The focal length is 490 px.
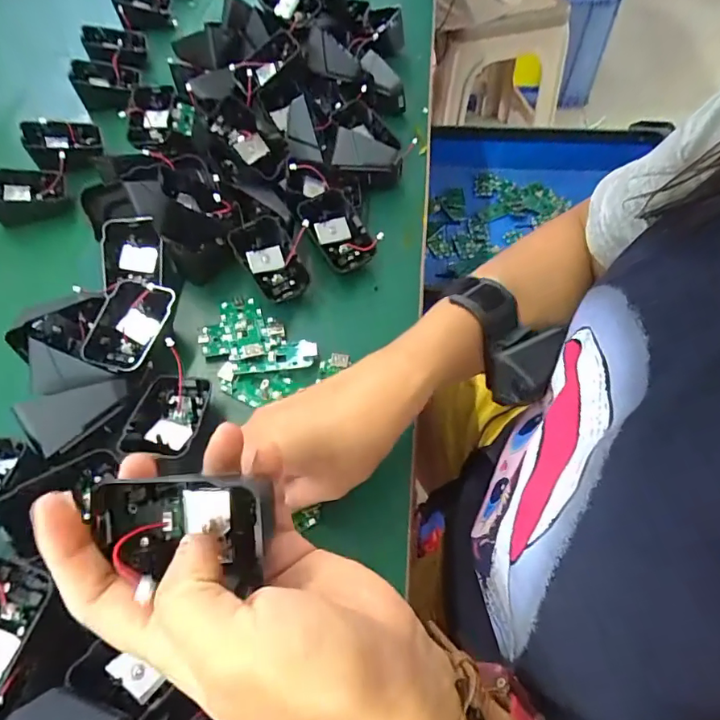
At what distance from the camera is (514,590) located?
0.22 meters

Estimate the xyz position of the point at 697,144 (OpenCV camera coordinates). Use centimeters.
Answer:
(17.1, -10.9, 25.1)

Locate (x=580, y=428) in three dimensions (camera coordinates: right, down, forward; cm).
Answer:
(9.8, 3.0, 21.9)

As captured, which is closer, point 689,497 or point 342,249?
point 689,497

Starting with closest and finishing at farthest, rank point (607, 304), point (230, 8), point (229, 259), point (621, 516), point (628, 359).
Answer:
point (621, 516) → point (628, 359) → point (607, 304) → point (229, 259) → point (230, 8)

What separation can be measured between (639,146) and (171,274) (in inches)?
33.80

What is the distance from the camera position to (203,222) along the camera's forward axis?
389 millimetres

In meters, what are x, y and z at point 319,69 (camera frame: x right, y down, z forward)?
(-0.041, -0.295, 0.501)

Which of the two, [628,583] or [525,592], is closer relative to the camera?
[628,583]

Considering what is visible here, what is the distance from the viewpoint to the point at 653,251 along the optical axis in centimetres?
22.0

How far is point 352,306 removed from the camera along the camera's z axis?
1.351 feet

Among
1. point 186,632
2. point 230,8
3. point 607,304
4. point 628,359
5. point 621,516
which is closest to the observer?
point 186,632

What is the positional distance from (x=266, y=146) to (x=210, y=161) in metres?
0.05

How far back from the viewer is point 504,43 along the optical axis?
48.65 inches

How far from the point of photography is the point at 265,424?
276 mm

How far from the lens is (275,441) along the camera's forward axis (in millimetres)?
266

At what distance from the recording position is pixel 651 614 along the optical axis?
159mm

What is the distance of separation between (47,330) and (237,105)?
0.24 metres

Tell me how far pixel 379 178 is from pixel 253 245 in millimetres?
140

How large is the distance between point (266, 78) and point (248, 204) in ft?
0.55

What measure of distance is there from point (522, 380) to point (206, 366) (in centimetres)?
22.9

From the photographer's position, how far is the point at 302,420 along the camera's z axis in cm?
27.0

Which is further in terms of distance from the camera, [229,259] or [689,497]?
[229,259]
